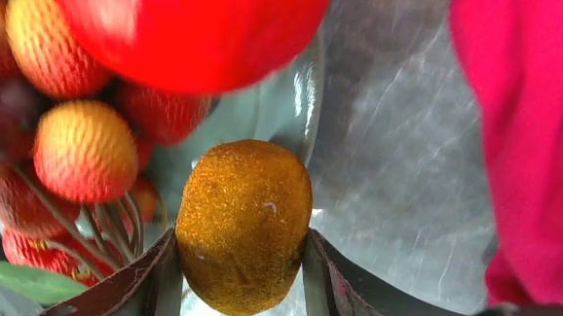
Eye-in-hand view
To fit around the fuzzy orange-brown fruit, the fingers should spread 0.04 m.
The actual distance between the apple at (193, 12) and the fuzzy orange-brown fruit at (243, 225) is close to 0.06 m.
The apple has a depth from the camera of 0.08 m.
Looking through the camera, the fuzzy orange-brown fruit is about 0.12 m away.
